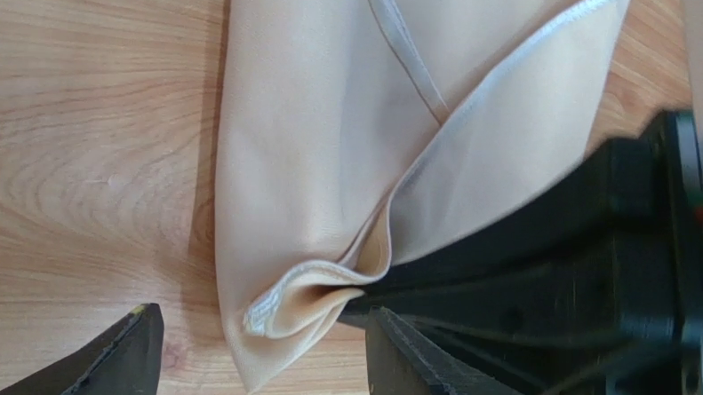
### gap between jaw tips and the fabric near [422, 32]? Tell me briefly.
The fabric near [422, 32] lies roughly 160 millimeters from the fingertips.

